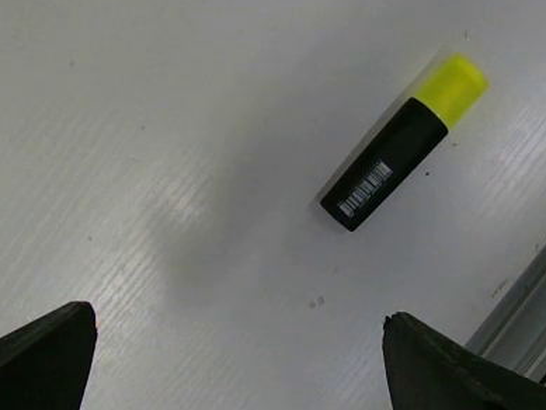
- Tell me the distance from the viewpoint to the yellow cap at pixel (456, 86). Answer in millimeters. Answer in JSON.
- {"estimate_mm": 282}
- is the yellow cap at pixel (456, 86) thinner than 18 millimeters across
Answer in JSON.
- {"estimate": false}
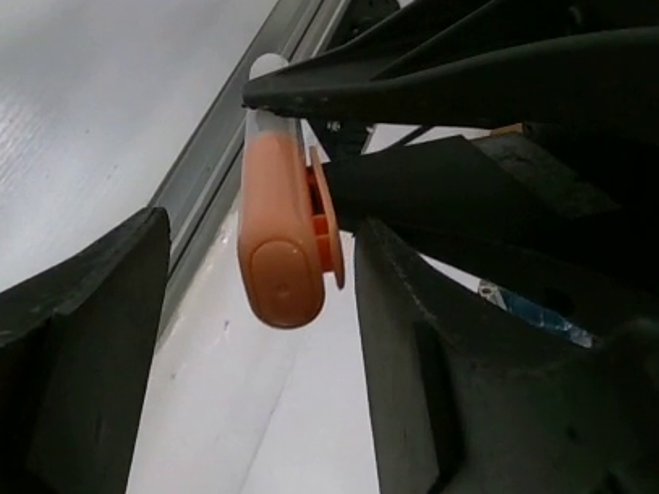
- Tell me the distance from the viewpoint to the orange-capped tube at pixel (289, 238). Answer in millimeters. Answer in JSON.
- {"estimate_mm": 108}
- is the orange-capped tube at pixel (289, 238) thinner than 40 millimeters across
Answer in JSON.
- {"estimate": true}
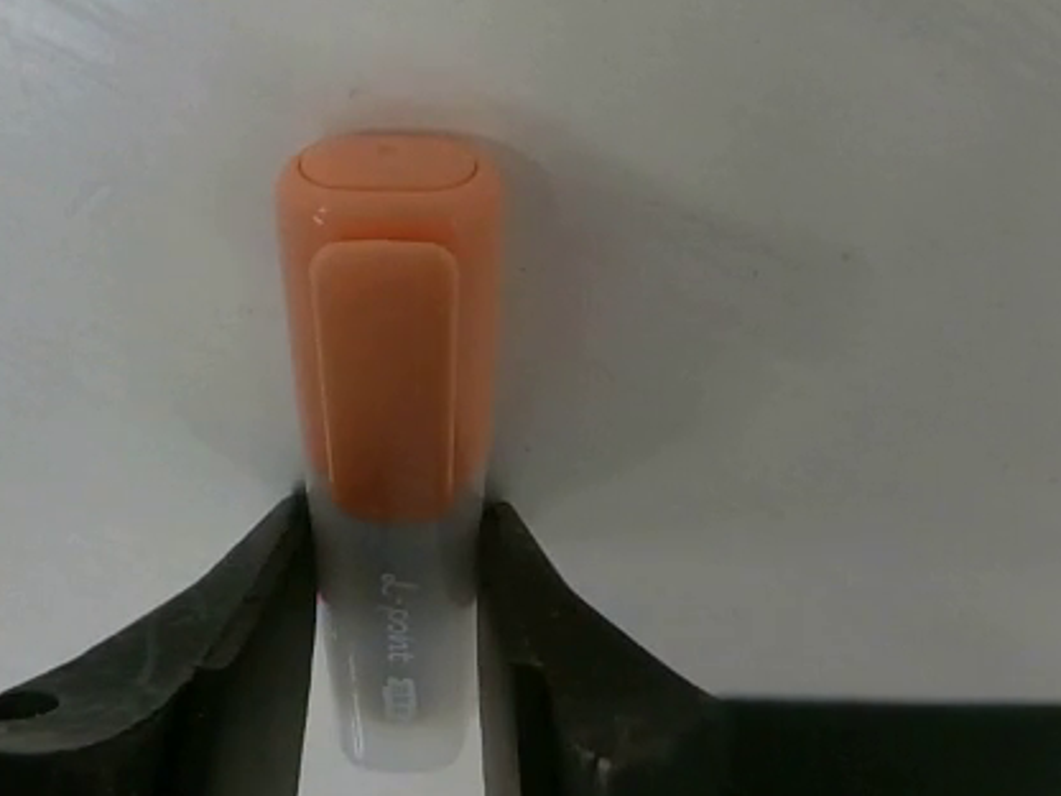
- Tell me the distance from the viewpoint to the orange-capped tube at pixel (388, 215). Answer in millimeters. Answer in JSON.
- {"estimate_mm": 96}
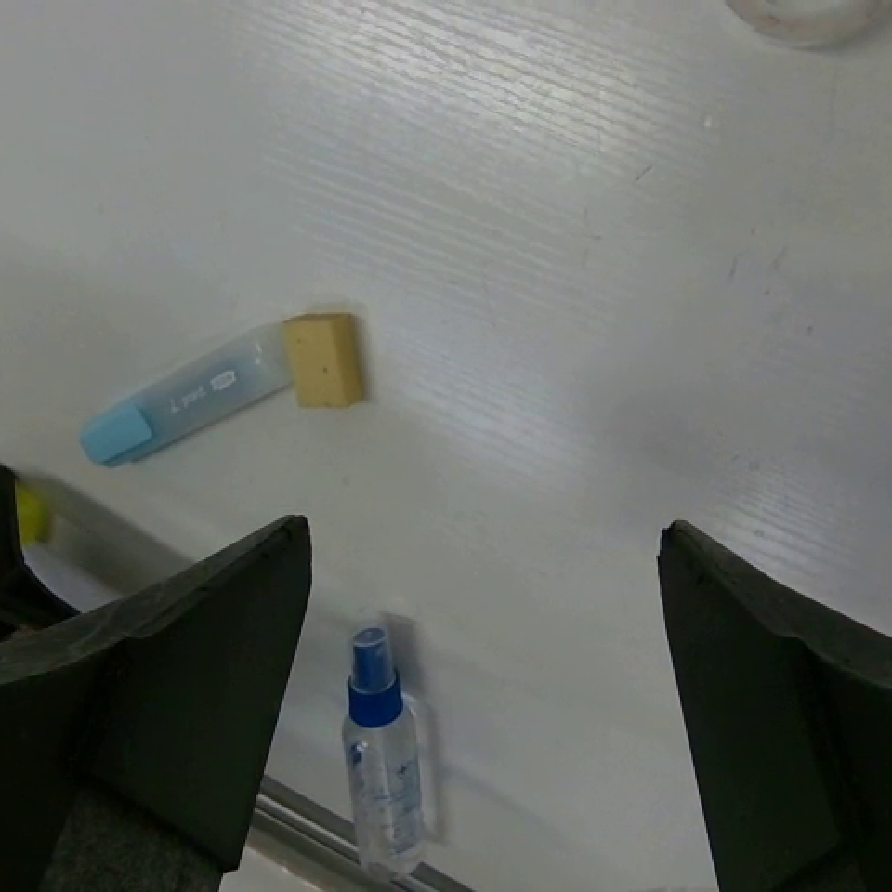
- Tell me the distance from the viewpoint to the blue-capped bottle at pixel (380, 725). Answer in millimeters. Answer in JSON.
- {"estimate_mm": 304}
